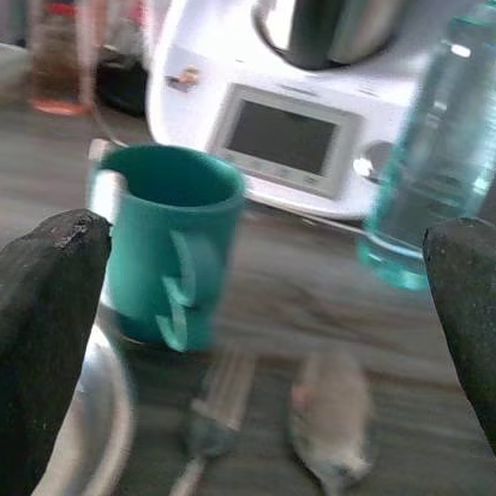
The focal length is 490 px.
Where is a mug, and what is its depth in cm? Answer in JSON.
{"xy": [174, 239], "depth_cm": 21.8}
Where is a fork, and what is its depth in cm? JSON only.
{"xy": [219, 405], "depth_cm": 23.5}
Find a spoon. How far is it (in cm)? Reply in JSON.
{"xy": [332, 417], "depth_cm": 22.7}
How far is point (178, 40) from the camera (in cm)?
48.4
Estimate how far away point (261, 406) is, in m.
0.240
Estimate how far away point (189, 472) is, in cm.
20.1
